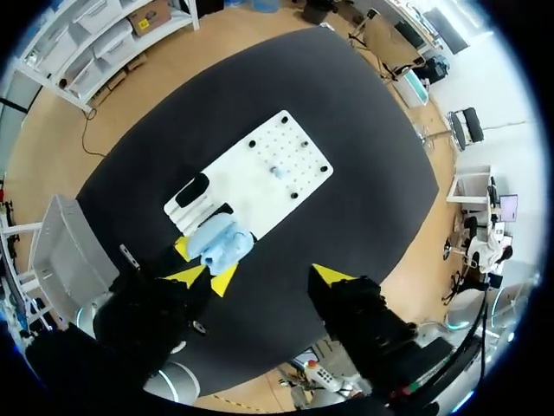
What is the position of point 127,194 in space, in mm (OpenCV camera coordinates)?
(-273, -15, 286)

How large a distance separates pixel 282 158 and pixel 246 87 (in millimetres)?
168

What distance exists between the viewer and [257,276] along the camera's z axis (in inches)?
13.14

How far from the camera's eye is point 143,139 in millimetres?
289

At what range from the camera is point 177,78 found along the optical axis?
96.8 centimetres

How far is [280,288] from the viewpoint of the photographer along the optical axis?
34.3 centimetres

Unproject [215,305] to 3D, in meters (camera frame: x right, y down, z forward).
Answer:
(-0.104, 0.210, 0.321)

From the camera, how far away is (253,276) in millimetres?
332

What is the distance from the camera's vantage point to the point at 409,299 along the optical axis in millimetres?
1173

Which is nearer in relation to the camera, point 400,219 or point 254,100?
point 254,100

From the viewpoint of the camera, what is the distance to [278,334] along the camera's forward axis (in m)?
0.346

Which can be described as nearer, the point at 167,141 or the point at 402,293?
the point at 167,141

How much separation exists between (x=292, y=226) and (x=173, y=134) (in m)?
0.287

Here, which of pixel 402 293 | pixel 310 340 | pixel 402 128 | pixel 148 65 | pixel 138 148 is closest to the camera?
pixel 138 148

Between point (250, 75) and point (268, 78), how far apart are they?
0.128 ft

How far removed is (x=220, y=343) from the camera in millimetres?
323

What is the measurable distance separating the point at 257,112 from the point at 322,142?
5.65 inches

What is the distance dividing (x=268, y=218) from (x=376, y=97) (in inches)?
17.39

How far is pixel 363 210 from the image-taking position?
0.368m

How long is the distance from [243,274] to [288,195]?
0.171 m

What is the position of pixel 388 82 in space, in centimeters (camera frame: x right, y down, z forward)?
(106.8, -104.5, 107.4)

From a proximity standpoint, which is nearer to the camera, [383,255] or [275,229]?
[275,229]

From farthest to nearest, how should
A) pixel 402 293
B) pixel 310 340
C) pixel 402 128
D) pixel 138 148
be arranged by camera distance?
pixel 402 293 → pixel 402 128 → pixel 310 340 → pixel 138 148
